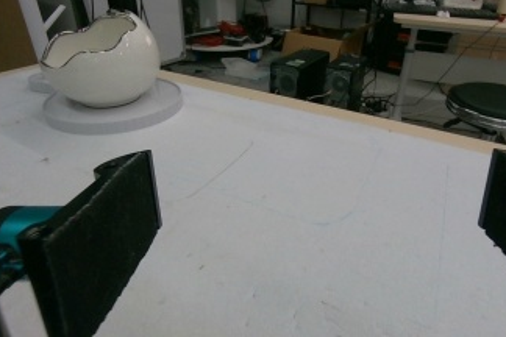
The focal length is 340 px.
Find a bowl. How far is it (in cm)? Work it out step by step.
Position in the image: (99, 64)
Opposite edges: (52, 86), (155, 41)
Size in the image = √((155 - 52)² + (86 - 41)²) = 112 px
True size ≈ 12.6 cm
Distance from the camera = focal length · true size / size in the image = 340 · 12.6 / 112 = 38.2 cm
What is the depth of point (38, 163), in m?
0.33
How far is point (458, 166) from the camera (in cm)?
35.2
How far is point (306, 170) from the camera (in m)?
0.34
